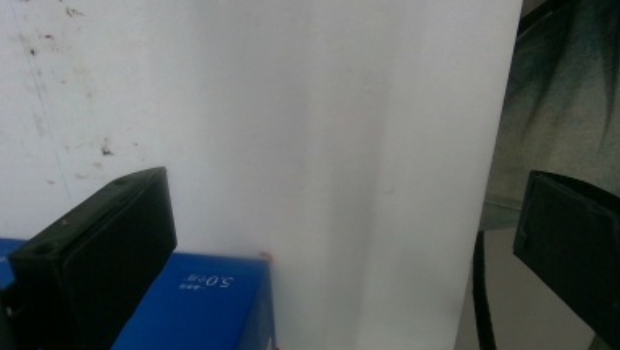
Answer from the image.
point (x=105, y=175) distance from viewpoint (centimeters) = 25.1
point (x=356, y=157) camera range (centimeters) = 22.2
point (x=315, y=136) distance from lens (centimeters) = 22.0
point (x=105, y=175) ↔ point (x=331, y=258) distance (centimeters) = 17.4
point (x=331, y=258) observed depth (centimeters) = 25.3
